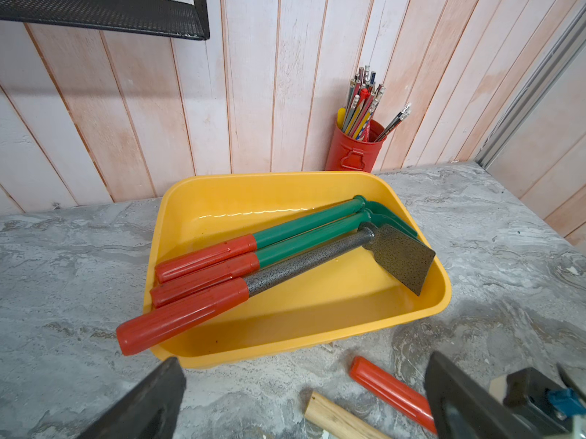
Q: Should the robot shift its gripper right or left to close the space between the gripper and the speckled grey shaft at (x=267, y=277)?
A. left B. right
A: A.
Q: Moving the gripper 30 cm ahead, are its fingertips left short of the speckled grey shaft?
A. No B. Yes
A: A.
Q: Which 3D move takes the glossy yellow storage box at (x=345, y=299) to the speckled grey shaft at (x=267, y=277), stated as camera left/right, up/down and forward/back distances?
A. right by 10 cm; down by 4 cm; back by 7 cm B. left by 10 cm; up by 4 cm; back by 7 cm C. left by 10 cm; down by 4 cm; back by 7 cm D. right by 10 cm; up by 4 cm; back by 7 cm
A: B.
